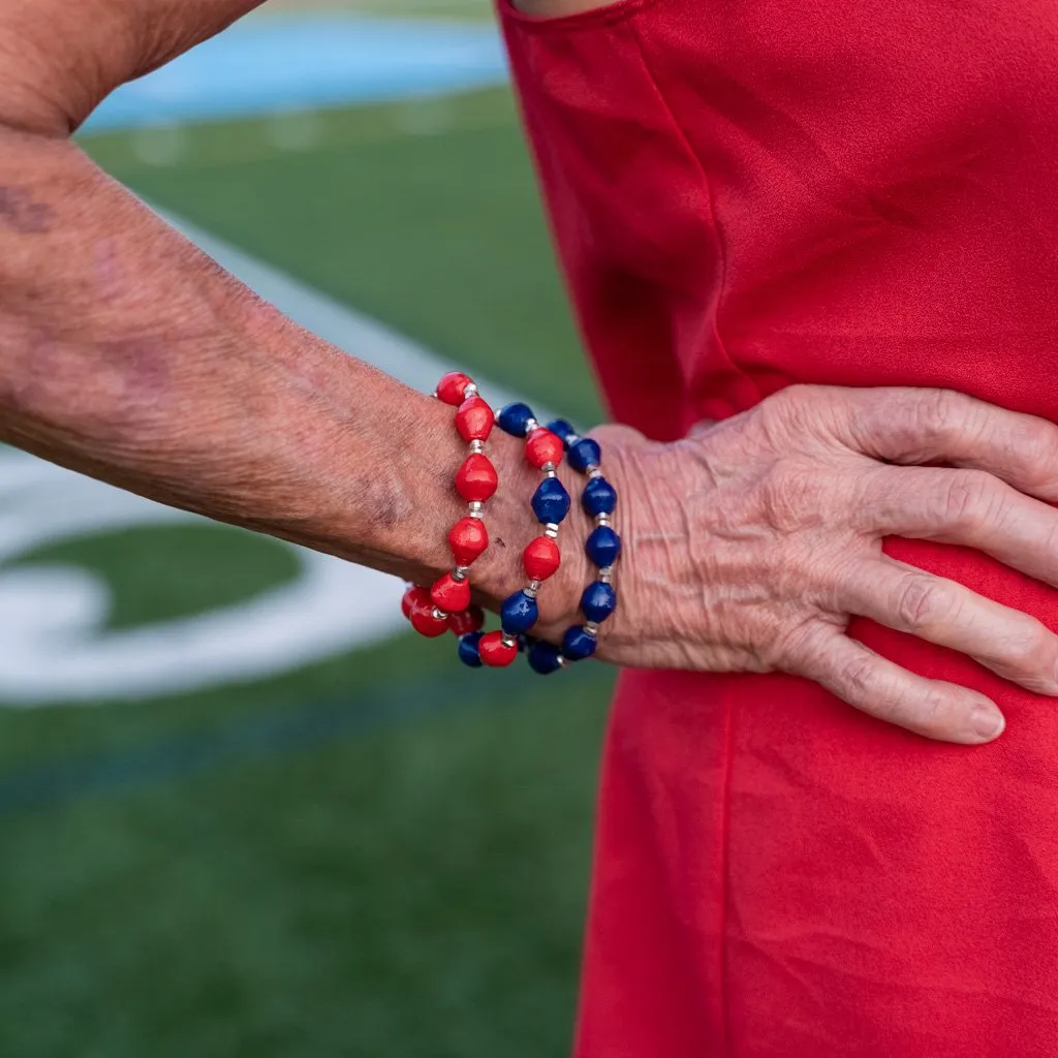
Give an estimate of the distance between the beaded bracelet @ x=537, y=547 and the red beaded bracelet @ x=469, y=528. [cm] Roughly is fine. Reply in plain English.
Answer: The 3D distance between the beaded bracelet @ x=537, y=547 and the red beaded bracelet @ x=469, y=528 comes to 2 centimeters.
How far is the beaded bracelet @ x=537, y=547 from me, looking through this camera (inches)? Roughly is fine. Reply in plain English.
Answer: The beaded bracelet @ x=537, y=547 is at a depth of 21 inches.
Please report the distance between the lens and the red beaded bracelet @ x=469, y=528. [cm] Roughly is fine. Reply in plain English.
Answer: The red beaded bracelet @ x=469, y=528 appears at a camera distance of 52 centimeters.
